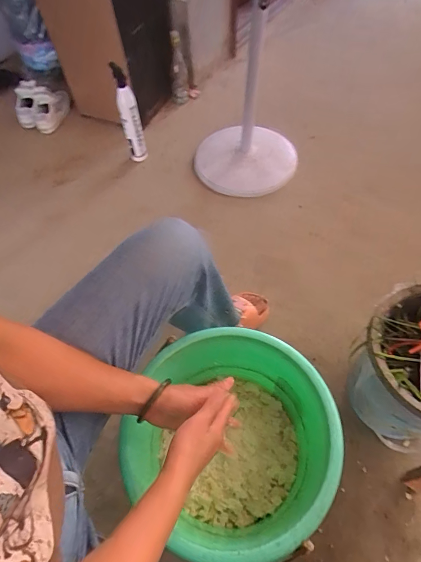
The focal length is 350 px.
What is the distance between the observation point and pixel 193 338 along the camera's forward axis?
0.628 m

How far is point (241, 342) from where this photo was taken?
63.2cm

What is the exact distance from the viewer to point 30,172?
163.0cm

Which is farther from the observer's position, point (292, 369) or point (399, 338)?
point (399, 338)

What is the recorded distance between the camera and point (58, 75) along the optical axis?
64.38 inches

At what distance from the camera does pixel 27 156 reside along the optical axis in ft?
5.414

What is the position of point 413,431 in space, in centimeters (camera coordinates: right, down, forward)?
(39.5, 29.2, 67.7)

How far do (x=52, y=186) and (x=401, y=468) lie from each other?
1645mm

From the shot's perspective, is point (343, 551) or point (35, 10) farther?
point (35, 10)

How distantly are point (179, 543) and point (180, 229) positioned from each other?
0.431m

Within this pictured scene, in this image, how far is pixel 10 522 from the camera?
278 millimetres

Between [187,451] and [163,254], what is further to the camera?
[163,254]

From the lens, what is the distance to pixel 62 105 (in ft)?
4.957

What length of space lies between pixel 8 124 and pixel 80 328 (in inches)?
66.07

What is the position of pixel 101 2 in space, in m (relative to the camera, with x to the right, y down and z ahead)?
(-0.322, -0.822, 1.030)

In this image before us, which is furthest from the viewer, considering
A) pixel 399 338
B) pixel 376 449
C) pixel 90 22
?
pixel 90 22

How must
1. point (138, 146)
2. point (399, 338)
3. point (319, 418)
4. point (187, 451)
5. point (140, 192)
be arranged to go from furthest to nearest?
point (140, 192) → point (138, 146) → point (399, 338) → point (319, 418) → point (187, 451)

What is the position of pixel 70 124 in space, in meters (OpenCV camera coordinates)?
(-0.654, -0.728, 1.625)

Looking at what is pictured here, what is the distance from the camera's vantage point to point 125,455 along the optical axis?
0.530 metres

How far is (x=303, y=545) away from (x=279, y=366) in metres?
0.255

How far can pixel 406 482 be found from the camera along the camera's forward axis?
0.735m

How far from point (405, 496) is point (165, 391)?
0.612m

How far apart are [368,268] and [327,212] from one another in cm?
22.0
